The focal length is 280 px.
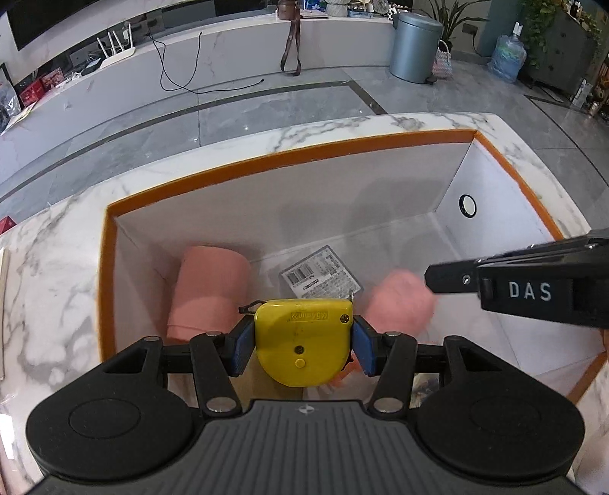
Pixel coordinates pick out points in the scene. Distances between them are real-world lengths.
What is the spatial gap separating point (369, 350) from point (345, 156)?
13.1cm

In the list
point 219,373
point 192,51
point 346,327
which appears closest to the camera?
point 219,373

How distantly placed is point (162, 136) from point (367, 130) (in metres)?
0.985

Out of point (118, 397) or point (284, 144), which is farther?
point (284, 144)

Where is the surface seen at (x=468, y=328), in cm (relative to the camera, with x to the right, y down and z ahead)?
(15.1, 6.9, 22.7)

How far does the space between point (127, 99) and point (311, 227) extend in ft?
4.744

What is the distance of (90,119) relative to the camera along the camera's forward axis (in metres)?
1.049

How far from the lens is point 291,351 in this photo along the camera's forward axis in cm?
13.8

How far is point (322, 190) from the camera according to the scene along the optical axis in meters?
0.207

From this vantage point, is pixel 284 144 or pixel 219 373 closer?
pixel 219 373

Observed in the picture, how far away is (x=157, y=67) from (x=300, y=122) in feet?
2.604

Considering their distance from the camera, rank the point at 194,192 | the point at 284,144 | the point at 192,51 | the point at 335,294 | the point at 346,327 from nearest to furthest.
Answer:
the point at 346,327 < the point at 194,192 < the point at 335,294 < the point at 284,144 < the point at 192,51

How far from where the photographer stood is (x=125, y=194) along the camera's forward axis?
0.307 meters

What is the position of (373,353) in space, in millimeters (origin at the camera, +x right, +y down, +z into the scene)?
(26, 38, 103)

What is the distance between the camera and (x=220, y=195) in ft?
0.579

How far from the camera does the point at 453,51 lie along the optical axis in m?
1.582

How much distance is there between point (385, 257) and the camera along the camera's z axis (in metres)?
0.262

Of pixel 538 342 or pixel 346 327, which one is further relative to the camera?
pixel 538 342

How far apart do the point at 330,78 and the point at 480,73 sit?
137.6 centimetres

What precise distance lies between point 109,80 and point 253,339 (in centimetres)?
152.2

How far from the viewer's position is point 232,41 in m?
1.050

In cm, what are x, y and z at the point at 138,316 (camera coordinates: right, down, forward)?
(-10.6, 4.0, 15.5)

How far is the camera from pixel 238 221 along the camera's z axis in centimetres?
20.4
